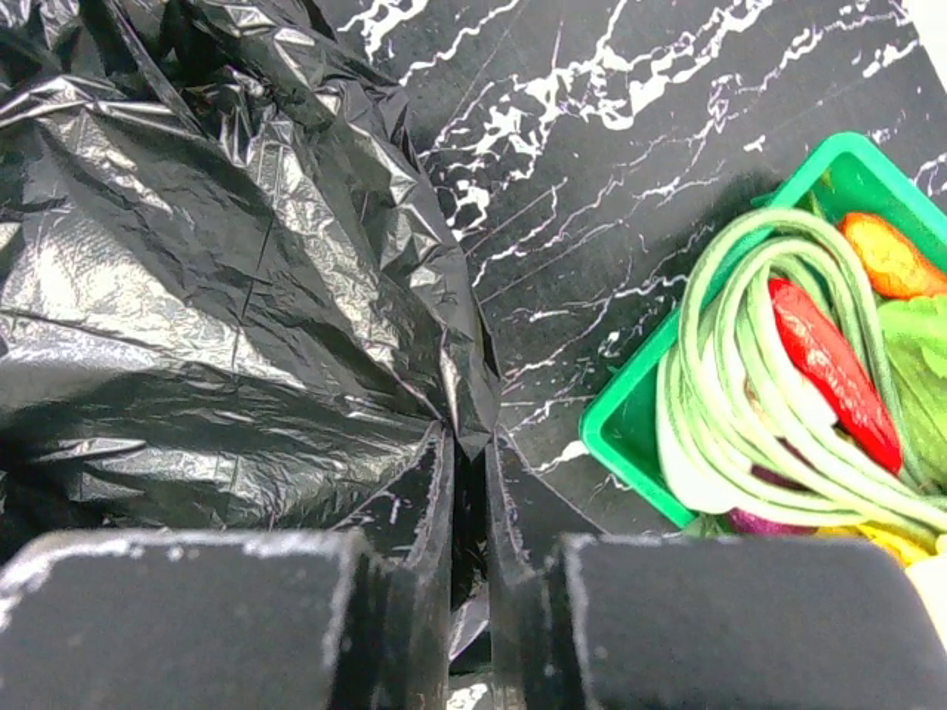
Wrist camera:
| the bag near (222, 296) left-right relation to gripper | Left |
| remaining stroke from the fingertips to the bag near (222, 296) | 1.1 inches |
